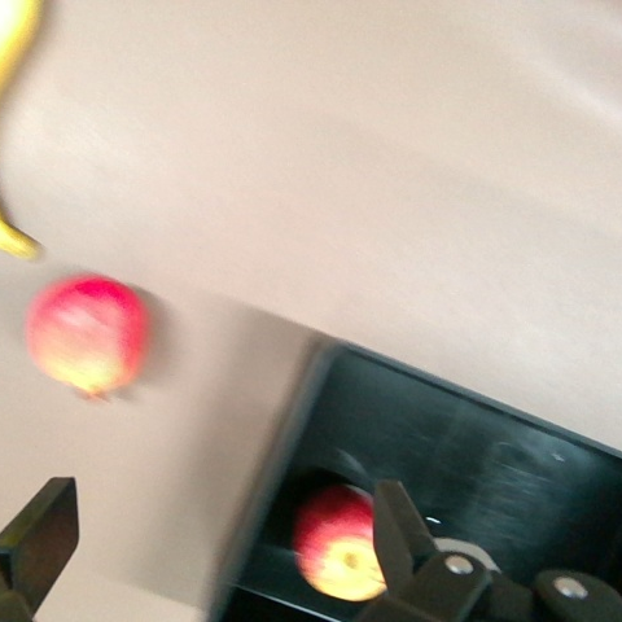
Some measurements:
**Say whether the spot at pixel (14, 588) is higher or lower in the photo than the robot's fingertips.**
lower

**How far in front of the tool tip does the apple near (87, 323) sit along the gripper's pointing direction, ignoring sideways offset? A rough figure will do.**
16 centimeters

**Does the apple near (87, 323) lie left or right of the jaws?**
left

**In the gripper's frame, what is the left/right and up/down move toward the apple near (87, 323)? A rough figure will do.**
10 centimeters to the left, 4 centimeters up

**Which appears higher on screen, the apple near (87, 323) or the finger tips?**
the apple near (87, 323)

